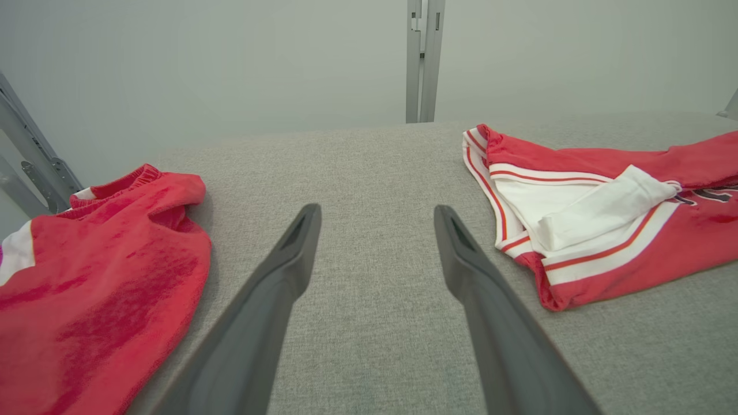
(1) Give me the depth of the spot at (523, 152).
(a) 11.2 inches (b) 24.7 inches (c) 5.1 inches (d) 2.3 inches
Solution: (a) 11.2 inches
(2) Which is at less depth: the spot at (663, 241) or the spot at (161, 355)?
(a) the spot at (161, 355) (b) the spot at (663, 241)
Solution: (a) the spot at (161, 355)
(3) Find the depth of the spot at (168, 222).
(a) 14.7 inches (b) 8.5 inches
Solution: (b) 8.5 inches
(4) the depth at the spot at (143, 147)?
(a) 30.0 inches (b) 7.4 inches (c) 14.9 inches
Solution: (a) 30.0 inches
